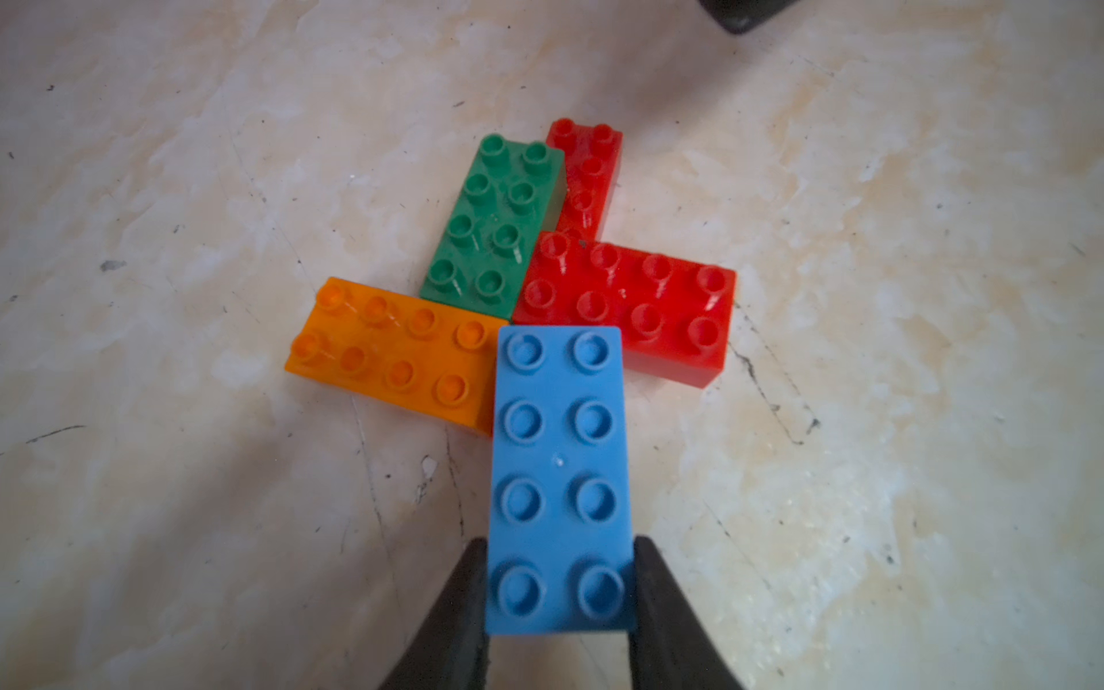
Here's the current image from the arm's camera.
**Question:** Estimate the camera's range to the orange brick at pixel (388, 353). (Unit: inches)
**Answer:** 4.5

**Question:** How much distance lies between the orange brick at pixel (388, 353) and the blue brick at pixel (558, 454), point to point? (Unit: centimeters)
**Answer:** 6.0

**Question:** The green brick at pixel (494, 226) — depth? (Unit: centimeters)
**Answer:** 12.6

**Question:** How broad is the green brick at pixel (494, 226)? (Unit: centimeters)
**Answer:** 2.9

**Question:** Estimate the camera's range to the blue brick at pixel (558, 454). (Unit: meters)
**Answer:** 0.086

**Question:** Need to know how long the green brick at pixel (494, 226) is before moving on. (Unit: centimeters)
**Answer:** 5.9

